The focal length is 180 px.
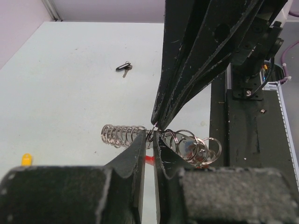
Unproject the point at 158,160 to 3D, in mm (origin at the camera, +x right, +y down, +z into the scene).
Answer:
(4, 23, 89)

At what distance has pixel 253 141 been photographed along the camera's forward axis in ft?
1.270

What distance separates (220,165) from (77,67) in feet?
1.652

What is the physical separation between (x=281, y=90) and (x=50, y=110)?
1.991 ft

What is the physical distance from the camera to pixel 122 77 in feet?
1.764

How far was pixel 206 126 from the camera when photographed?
42.3 cm

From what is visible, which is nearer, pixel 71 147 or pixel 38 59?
pixel 71 147

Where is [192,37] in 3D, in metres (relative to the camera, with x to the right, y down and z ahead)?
(0.025, -0.046, 0.111)

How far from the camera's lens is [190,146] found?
15.4 cm

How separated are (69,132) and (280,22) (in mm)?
513

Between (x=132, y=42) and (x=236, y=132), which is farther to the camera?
(x=132, y=42)

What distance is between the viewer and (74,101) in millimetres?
504

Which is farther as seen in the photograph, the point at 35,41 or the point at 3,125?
the point at 35,41

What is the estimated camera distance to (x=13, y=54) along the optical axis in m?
0.659

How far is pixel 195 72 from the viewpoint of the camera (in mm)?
116

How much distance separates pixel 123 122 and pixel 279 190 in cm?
42.7

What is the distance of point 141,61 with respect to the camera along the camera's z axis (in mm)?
570
